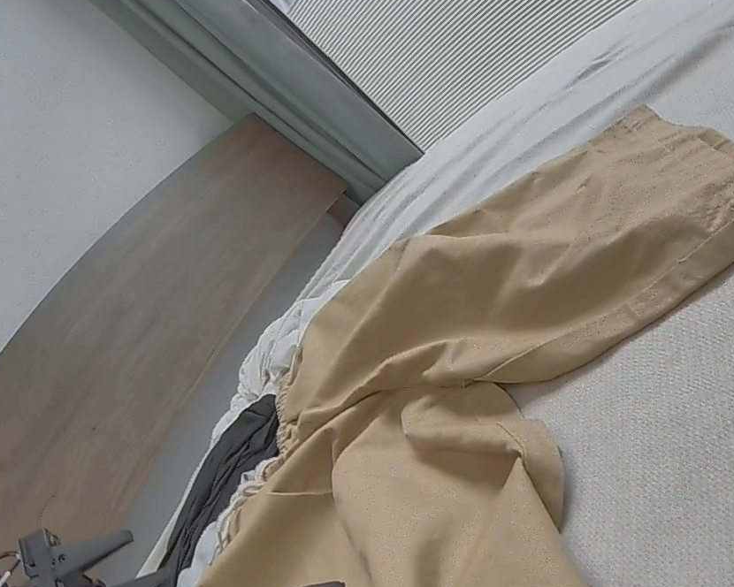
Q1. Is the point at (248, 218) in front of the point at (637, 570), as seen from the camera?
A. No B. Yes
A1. A.

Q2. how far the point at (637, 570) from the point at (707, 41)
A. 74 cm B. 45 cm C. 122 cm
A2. B.

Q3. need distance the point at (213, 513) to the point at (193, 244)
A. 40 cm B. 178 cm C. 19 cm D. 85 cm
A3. D.

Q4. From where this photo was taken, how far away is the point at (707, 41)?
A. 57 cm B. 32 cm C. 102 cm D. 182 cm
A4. B.

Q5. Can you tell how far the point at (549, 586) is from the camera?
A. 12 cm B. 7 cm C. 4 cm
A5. A.

